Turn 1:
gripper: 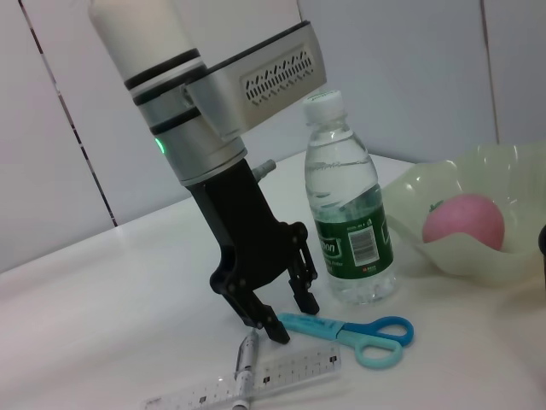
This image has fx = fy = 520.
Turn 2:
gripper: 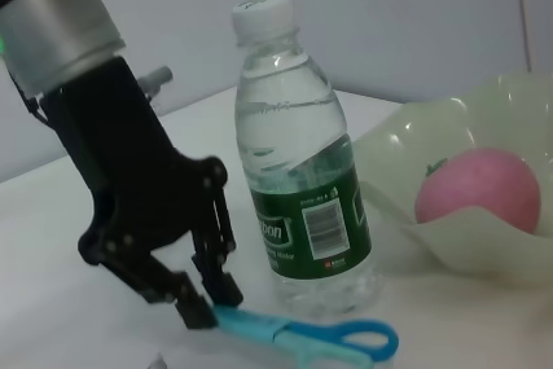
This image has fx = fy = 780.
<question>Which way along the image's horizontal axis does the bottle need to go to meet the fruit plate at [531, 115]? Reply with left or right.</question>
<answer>right</answer>
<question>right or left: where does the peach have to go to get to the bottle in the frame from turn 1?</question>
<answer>left</answer>
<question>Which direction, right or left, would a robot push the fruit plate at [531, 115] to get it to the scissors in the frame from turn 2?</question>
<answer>left</answer>
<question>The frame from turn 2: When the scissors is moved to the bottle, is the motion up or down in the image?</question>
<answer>up</answer>
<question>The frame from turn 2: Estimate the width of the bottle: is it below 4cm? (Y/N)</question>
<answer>N</answer>
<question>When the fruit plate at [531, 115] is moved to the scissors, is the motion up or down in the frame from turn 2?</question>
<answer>down</answer>
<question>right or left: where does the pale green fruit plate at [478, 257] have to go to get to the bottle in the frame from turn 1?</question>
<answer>left</answer>
